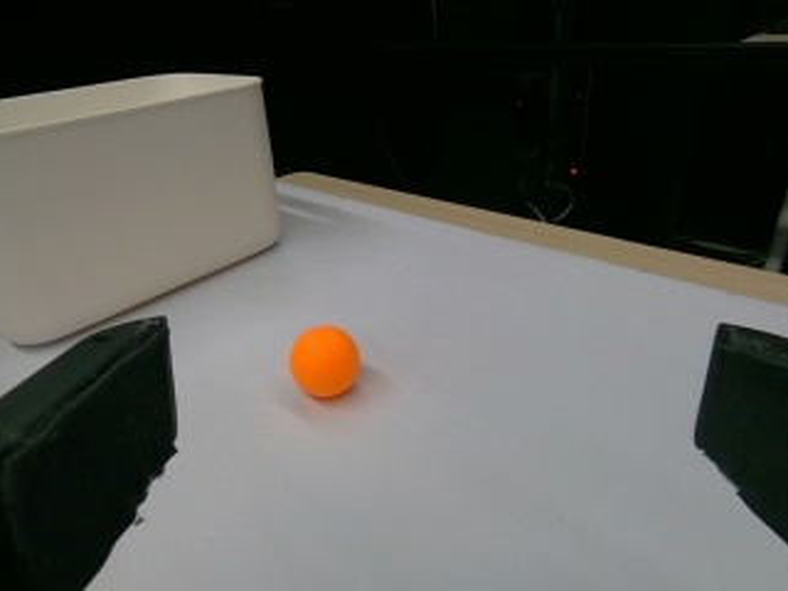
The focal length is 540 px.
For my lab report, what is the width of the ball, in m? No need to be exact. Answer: 0.04
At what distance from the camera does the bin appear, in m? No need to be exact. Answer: 0.36
